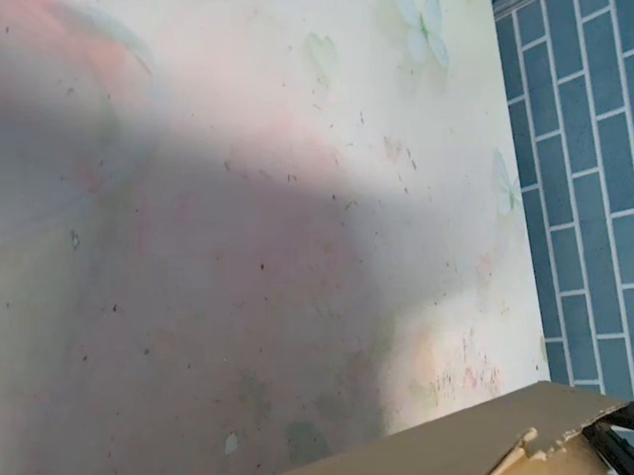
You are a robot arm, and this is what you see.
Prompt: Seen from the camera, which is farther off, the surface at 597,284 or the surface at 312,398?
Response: the surface at 597,284

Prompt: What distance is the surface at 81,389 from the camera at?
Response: ~233 mm

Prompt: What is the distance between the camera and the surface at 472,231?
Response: ~567 mm

